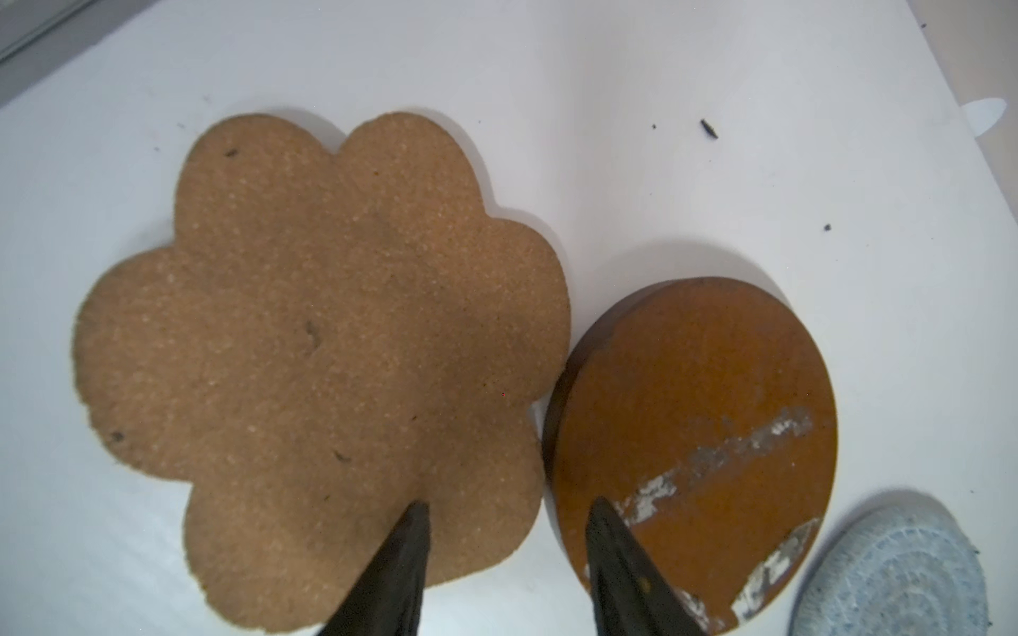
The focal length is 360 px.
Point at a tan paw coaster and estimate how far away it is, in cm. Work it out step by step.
Pixel: (330, 341)
Opposite edges: (194, 146), (475, 571)
Apparent size = sqrt((475 - 194)^2 + (571 - 146)^2) = 509 px
Physical size: about 12.6 cm
Depth = focal length * physical size / apparent size = 360 * 12.6 / 509 = 8.9 cm
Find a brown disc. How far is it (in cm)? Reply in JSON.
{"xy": [711, 396], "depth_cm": 11.6}
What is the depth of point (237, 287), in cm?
8.8
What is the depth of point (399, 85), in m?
0.101
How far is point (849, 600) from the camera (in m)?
0.139
